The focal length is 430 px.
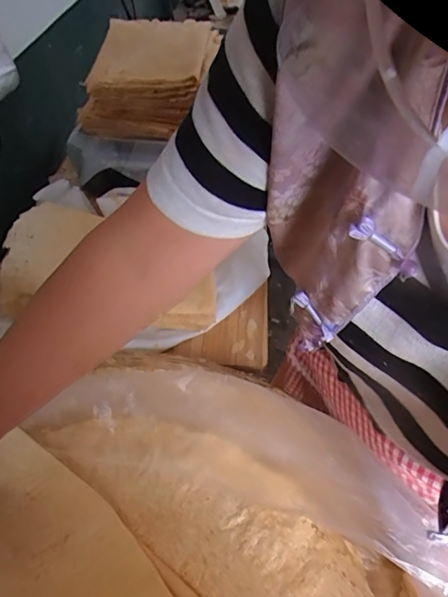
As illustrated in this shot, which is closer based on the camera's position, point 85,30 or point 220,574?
point 220,574

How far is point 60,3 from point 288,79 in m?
1.09

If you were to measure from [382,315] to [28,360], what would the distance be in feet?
0.87

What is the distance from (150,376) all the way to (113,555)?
21.0 cm

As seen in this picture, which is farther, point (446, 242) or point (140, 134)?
point (140, 134)

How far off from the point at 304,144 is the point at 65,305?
218 mm

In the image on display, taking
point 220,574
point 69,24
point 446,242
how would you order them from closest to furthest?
point 446,242, point 220,574, point 69,24

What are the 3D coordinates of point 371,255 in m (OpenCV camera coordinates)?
(0.086, -0.025, 0.254)

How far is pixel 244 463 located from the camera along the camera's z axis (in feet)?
1.72

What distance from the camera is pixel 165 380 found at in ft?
1.87

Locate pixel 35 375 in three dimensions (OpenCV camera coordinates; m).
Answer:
(-0.149, 0.061, 0.344)

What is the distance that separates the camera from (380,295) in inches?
10.87

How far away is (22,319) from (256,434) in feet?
0.92

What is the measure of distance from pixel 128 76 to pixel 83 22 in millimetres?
668

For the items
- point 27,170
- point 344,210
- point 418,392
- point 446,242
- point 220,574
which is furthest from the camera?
point 27,170

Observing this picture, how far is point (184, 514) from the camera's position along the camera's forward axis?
1.616ft

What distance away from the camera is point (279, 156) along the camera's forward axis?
0.864 ft

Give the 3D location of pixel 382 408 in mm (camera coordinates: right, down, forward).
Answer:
(126, 87, 343)

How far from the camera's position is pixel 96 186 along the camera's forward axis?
2.710 ft

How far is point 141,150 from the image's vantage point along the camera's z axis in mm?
760

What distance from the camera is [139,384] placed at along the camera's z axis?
56.8 cm

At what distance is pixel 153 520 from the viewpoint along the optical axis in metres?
0.49
